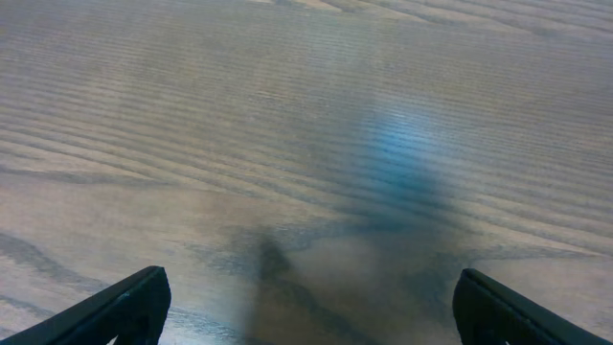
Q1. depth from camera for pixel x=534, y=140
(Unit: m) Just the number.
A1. 0.21

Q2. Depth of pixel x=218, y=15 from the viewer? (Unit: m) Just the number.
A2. 0.27

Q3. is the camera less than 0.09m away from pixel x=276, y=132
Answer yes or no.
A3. No

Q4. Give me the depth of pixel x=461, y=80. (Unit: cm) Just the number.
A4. 23

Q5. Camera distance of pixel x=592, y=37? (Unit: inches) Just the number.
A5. 10

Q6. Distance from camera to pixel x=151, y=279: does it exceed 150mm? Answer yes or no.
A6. No

